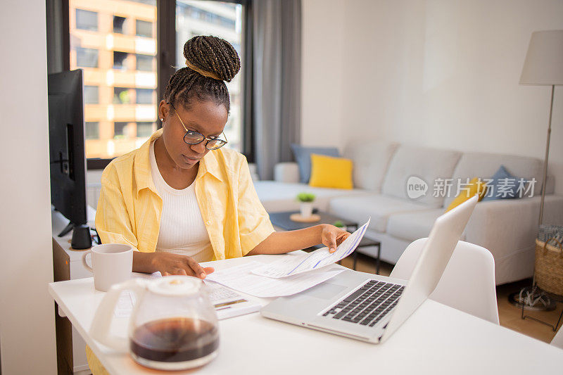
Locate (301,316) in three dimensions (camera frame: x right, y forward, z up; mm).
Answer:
(37, 922, -241)

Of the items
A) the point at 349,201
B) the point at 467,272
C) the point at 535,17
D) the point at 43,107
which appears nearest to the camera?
the point at 467,272

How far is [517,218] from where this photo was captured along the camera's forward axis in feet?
10.2

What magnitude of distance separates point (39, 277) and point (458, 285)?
1415mm

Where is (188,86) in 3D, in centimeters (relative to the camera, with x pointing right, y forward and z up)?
(-26, 139, 28)

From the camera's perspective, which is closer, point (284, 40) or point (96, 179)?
point (96, 179)

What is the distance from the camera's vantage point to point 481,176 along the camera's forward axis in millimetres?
3580

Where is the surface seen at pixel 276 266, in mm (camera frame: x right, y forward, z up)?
(-14, 1271, -202)

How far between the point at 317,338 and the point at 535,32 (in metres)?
2.88

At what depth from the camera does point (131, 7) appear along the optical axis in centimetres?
431

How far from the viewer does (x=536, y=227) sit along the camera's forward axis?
128 inches

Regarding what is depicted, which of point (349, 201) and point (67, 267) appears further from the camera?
point (349, 201)

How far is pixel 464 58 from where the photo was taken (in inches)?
155

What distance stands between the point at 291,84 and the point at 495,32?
2024 mm

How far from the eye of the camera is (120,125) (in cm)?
444

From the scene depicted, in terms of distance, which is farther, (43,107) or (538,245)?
(538,245)

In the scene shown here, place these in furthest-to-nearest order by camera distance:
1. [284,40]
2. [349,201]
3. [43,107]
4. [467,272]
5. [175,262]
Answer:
[284,40] → [349,201] → [43,107] → [467,272] → [175,262]

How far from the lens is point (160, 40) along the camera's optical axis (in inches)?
175

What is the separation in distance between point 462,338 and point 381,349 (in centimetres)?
18

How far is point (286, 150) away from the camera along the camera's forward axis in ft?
16.9

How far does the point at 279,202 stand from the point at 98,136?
1.71m

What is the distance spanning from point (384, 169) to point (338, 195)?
52 cm

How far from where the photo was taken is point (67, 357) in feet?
6.64
